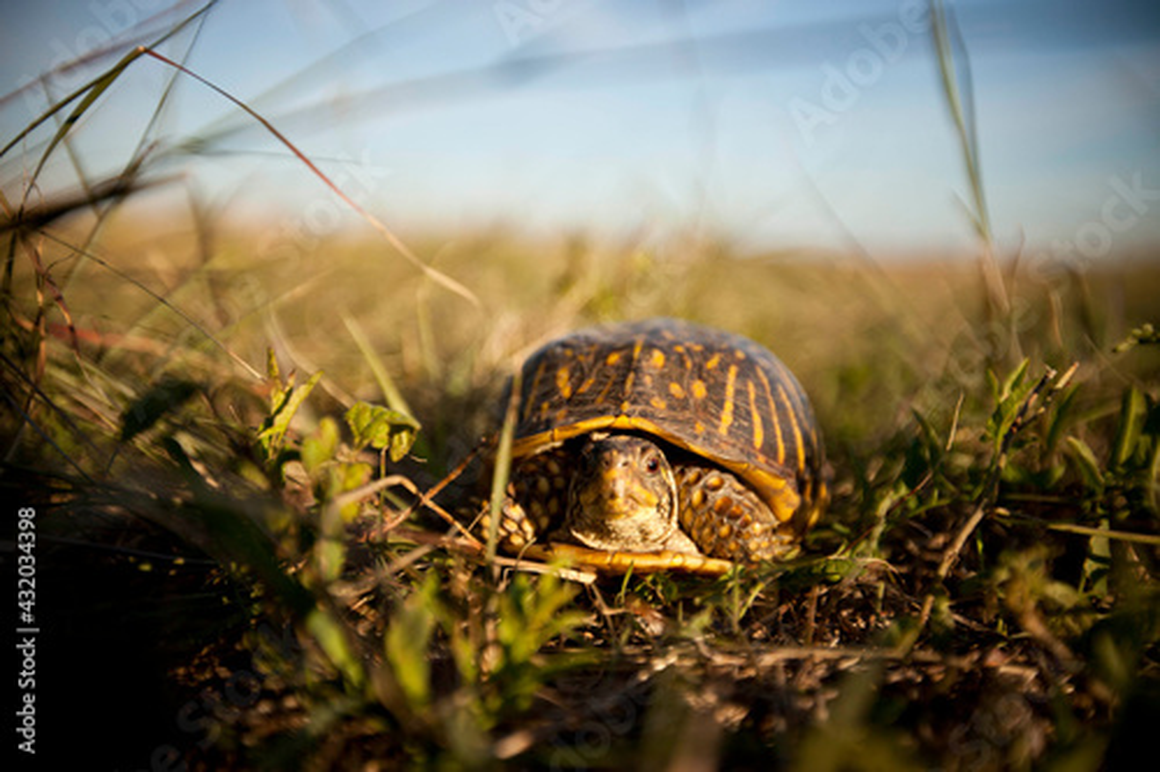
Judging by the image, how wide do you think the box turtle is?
4 inches.
